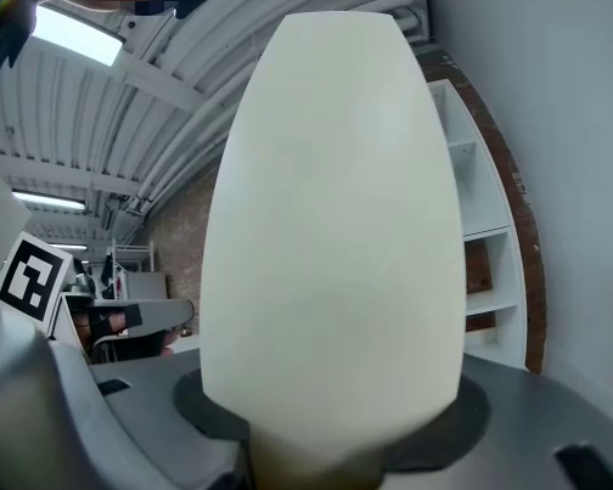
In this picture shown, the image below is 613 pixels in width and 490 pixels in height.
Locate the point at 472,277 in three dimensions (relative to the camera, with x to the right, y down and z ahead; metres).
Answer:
(0.740, 0.157, 0.625)

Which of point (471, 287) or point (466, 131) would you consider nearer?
point (466, 131)

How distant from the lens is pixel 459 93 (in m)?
0.722

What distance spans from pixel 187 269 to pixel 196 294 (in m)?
0.333

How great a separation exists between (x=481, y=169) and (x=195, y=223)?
239.6 cm

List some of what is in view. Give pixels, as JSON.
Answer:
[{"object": "pale slab", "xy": [336, 220]}]

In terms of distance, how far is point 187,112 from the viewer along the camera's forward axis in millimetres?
1331

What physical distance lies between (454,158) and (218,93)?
1.605m

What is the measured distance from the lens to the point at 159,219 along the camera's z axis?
2.626 metres

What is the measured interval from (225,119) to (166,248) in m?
2.031

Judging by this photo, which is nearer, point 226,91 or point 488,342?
point 488,342

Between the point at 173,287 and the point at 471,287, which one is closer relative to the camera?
the point at 471,287

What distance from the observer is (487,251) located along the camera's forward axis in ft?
1.917

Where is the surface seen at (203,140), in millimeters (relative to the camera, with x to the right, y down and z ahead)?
(-1003, -978, 1512)

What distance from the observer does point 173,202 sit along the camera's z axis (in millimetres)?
2356

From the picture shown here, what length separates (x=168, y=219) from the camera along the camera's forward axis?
239.8 cm

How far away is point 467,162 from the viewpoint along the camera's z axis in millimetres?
571

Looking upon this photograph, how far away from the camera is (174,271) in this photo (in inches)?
85.60
